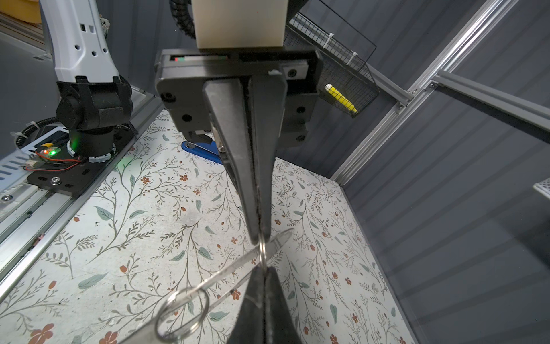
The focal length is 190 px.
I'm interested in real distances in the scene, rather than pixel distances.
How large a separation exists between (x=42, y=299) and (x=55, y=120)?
0.33 m

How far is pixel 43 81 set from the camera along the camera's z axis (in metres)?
0.45

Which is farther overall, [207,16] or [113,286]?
[113,286]

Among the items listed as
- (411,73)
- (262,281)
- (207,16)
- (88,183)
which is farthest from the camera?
(411,73)

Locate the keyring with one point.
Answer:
(263, 252)

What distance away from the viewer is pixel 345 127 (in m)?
0.72

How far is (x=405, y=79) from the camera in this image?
637mm

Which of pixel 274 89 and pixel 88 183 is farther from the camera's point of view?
pixel 88 183

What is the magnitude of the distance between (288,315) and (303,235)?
46.3 cm

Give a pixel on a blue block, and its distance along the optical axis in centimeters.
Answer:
(202,150), 52.7 centimeters

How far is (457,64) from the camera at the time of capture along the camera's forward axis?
22.98 inches

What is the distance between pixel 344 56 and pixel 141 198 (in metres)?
0.62

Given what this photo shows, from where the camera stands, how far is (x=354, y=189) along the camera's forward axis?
78.8 cm

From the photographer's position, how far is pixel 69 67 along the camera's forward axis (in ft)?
0.90

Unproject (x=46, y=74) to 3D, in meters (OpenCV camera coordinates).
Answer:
(-0.530, -0.213, 0.467)

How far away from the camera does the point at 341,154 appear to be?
0.79 m

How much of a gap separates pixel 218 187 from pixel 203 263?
17.7cm

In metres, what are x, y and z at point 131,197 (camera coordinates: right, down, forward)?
(-0.248, 0.052, 0.357)

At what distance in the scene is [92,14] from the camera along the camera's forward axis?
0.28 meters
